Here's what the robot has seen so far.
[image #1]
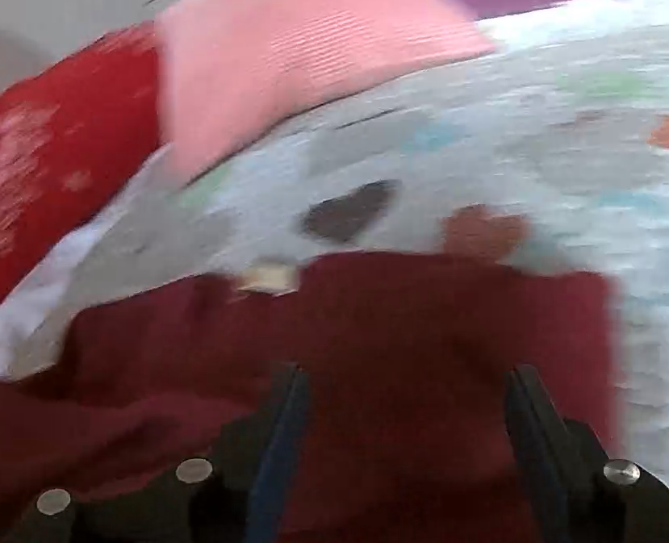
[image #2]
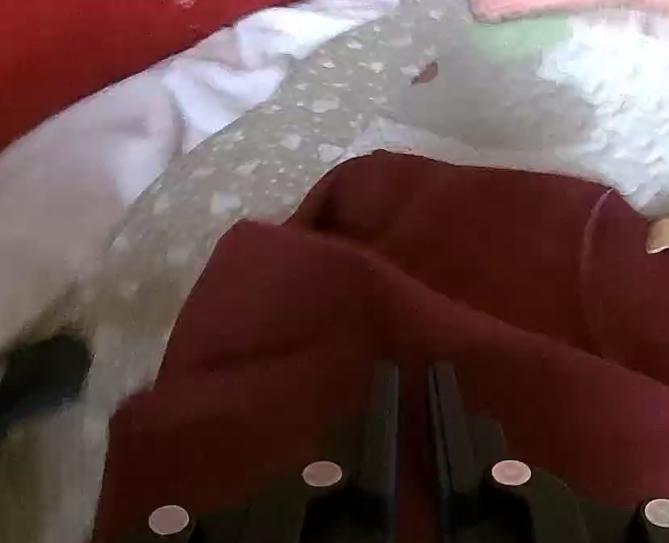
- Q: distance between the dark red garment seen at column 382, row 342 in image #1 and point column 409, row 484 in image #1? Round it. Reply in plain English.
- roughly 8 cm
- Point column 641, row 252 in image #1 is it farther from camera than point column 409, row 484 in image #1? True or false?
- true
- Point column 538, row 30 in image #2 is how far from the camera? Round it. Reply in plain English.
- It's 34 cm away.
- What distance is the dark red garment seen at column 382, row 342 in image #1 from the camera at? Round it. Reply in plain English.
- The dark red garment seen at column 382, row 342 in image #1 sits about 25 cm away.
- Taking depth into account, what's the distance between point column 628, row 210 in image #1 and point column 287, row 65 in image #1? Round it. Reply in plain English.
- Looks like 41 cm.
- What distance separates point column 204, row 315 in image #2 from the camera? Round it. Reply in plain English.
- It's about 16 cm away.
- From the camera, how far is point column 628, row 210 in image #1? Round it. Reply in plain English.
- I'd say 26 cm.
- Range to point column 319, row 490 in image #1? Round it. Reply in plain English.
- Looks like 20 cm.
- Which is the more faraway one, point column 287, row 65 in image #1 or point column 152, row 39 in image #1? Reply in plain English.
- Point column 152, row 39 in image #1, by depth.
